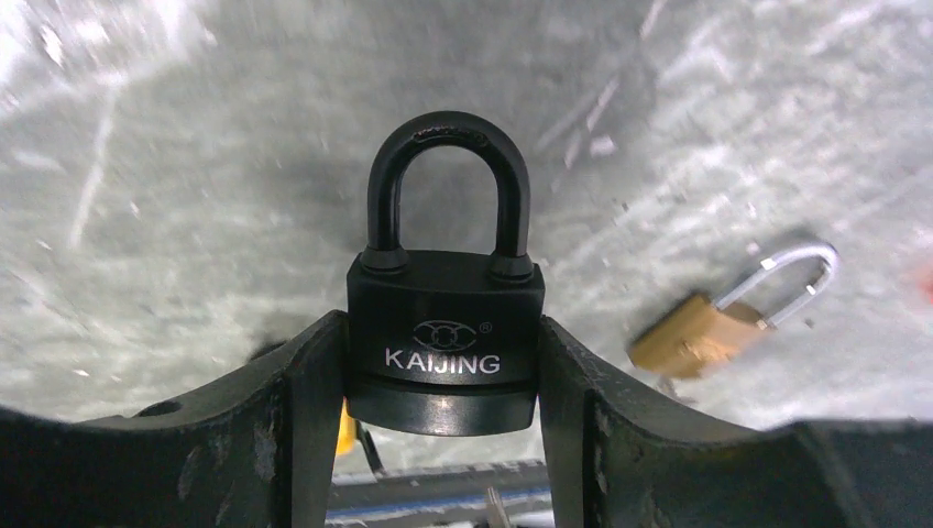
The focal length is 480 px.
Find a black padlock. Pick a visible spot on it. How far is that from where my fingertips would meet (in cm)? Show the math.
Where the fingertips would meet: at (445, 322), depth ≈ 14.9 cm
Black padlock: at (445, 307), depth ≈ 11.8 cm
Forward = object depth − fingertip depth = 11.8 − 14.9 = -3.1 cm
Right of the fingertips ≈ 0.1 cm
Down from the fingertips ≈ -0.7 cm
Distance = √(forward² + right² + down²) = √((-3.1)² + 0.1² + (-0.7)²) = 3.2 cm
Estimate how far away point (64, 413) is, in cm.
19.5
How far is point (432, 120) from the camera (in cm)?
10.1
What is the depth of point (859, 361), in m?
0.358
